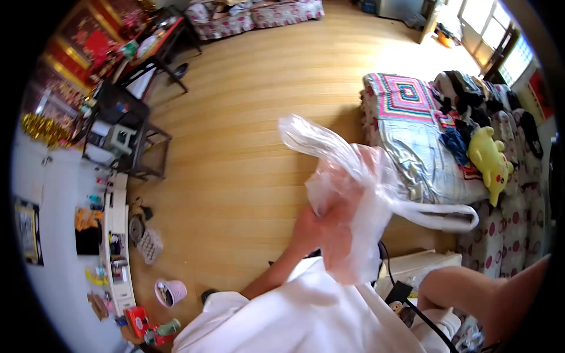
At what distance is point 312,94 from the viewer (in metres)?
1.706

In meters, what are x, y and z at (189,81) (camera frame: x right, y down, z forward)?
(-1.308, -1.313, 1.934)

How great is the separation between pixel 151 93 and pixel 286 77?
2117mm

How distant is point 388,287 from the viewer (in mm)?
753

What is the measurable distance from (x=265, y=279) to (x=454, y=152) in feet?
4.495

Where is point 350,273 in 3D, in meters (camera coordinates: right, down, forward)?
(0.119, 0.178, 0.291)

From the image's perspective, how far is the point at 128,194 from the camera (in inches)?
71.57

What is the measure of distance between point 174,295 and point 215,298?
155.0cm

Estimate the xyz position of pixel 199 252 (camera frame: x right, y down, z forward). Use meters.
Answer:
(-0.816, 0.688, 1.460)

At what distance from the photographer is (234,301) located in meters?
0.311

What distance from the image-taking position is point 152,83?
209.7cm

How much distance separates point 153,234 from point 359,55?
3199 mm

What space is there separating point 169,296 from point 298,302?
1.747 metres

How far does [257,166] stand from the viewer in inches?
62.16

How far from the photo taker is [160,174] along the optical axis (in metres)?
1.675

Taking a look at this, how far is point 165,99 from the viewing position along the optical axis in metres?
1.944

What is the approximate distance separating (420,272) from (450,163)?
0.747 metres

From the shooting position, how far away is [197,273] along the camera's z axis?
4.774 ft
